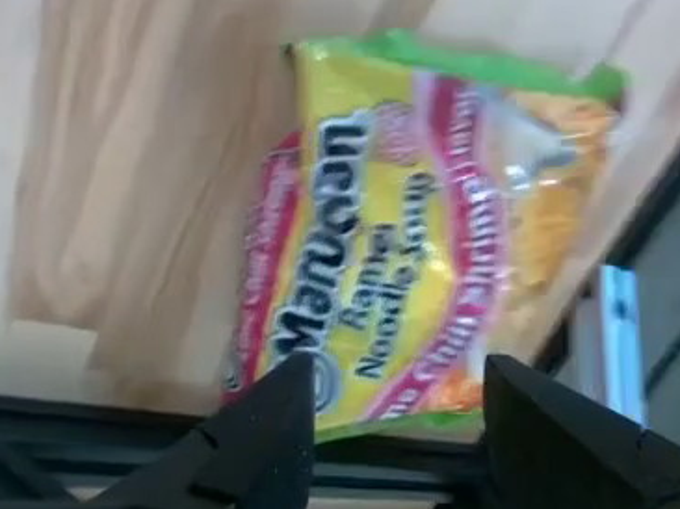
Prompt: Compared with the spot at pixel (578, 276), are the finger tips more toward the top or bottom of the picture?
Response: The finger tips are nearer the bottom of the picture than the spot at pixel (578, 276).

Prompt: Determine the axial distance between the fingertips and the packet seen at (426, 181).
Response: About 7 cm, forward only.

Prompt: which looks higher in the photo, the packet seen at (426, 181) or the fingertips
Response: The packet seen at (426, 181) is higher in the photo.

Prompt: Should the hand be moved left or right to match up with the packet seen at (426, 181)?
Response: Right, as far as I can tell.

